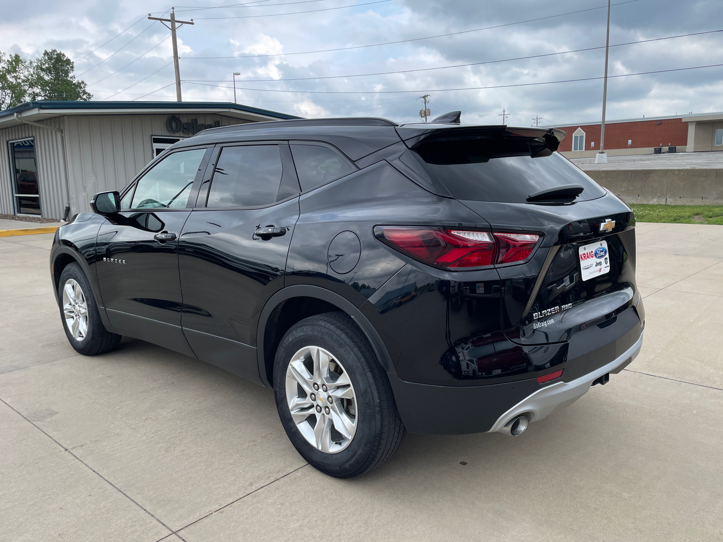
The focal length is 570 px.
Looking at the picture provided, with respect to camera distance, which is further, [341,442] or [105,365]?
[105,365]

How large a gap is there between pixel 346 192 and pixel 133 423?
1.95 meters

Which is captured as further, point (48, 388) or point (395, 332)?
point (48, 388)

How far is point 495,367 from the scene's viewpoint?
90.5 inches

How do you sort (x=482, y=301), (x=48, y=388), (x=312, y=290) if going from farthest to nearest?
(x=48, y=388) > (x=312, y=290) > (x=482, y=301)

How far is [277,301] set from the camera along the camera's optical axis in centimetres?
286

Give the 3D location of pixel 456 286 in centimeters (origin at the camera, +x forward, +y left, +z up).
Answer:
(226, -38, -6)

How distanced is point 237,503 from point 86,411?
1547 mm

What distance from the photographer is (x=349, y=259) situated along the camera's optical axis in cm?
253

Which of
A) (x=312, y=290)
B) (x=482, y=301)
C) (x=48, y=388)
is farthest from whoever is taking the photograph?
(x=48, y=388)

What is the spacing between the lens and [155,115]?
17.7 m

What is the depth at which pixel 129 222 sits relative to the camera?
4007mm

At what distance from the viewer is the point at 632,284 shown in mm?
3033

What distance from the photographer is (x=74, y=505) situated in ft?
8.57

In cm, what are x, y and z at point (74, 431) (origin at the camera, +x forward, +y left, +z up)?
(334, 165, -92)

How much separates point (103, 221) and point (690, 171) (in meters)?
15.7

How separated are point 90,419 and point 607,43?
41.6m

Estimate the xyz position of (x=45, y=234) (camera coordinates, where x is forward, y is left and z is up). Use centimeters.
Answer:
(1480, 808, 93)

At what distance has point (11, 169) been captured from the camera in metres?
19.8

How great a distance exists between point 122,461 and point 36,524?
0.55 metres

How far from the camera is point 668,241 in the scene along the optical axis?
10.0 meters

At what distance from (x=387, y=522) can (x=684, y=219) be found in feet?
42.8
